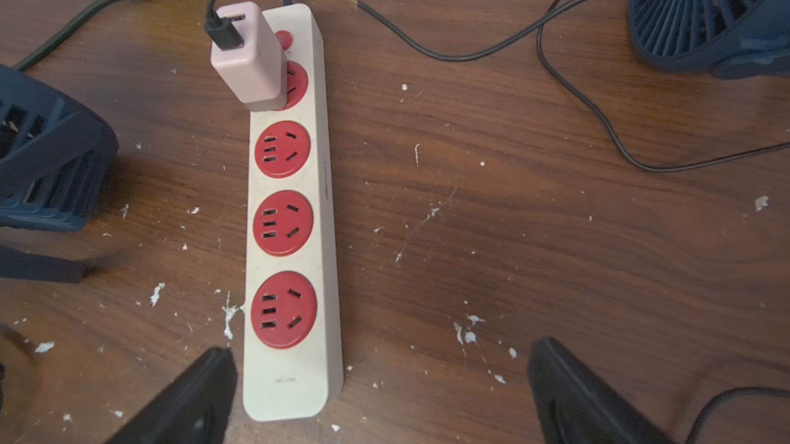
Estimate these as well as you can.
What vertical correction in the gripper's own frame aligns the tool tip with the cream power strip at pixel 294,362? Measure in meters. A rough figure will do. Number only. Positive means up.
-0.06
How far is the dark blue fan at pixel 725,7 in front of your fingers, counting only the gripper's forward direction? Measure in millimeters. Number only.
111
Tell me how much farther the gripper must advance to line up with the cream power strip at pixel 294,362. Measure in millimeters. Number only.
41
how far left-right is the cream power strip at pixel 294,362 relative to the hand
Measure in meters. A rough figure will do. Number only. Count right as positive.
-0.04
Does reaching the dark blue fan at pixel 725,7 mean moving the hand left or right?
right
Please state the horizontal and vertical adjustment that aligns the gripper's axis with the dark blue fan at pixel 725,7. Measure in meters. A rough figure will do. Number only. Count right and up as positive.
(0.17, 0.09)
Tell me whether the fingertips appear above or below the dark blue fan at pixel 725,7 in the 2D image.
below
